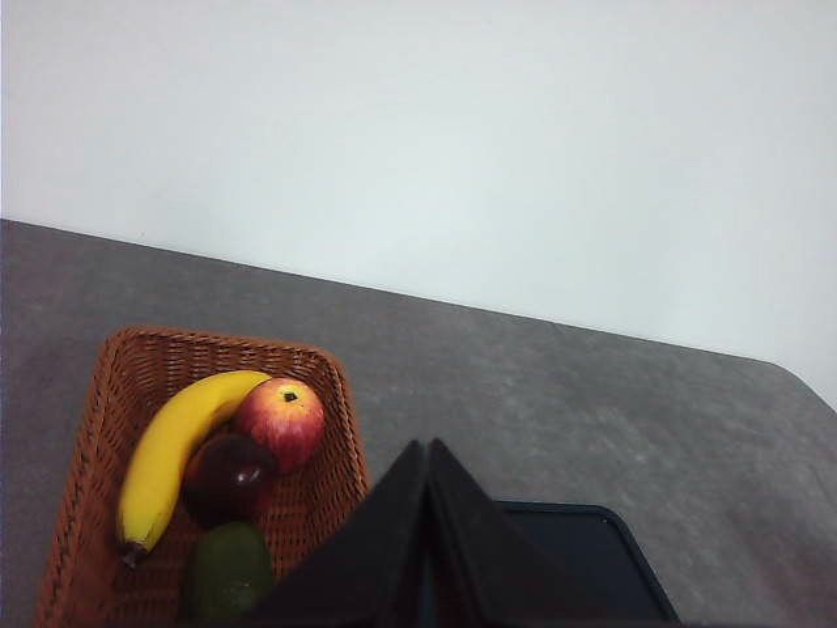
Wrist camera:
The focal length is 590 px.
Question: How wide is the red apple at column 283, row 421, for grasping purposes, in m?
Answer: 0.068 m

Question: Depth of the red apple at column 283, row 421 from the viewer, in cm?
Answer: 45.4 cm

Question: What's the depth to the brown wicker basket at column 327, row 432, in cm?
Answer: 50.5 cm

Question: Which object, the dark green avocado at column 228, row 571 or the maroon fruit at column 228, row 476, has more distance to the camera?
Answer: the maroon fruit

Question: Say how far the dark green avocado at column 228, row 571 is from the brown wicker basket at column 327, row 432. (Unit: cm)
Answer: 16.6 cm

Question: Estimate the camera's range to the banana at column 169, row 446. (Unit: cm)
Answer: 42.5 cm

